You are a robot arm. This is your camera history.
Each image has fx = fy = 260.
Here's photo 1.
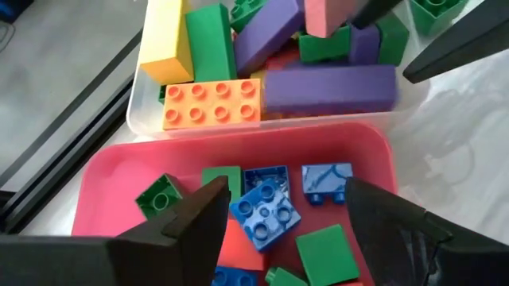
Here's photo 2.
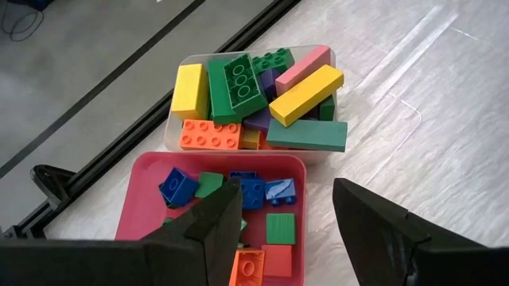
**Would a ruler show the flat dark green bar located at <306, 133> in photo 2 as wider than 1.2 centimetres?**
yes

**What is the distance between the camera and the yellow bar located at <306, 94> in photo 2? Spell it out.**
twenty-four centimetres

